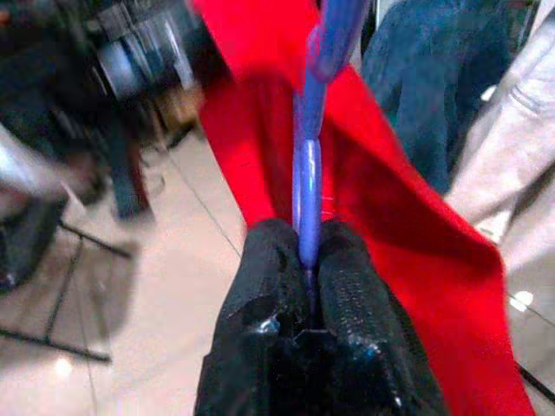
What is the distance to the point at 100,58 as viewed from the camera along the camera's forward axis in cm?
15.2

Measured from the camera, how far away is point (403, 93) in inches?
18.14

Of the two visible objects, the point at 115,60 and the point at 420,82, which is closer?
the point at 115,60

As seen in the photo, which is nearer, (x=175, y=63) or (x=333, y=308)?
(x=333, y=308)

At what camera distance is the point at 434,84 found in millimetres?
460

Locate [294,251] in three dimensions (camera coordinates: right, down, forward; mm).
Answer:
(4, 11, 75)

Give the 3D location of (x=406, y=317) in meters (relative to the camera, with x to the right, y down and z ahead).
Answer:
(0.024, 0.021, 0.063)

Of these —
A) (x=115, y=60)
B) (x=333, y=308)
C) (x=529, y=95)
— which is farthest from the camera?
(x=529, y=95)

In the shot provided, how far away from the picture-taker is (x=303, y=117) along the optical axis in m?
0.07

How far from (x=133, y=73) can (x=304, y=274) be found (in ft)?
0.43

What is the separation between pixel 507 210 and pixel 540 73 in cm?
17.6

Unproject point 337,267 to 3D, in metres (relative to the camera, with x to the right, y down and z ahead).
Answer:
(0.013, 0.013, 0.068)

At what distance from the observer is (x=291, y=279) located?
6.5 centimetres

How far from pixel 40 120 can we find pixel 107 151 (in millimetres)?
28

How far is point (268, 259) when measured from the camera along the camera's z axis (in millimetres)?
70

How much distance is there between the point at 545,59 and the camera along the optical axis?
0.39 m

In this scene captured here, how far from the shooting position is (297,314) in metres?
0.06

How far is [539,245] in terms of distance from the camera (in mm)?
382

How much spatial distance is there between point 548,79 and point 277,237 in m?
0.45

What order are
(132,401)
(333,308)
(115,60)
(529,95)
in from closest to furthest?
(333,308) < (115,60) < (529,95) < (132,401)

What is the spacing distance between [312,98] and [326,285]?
3.6 centimetres

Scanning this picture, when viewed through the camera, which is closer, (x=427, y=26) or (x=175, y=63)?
(x=175, y=63)

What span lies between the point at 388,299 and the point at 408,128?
461 mm
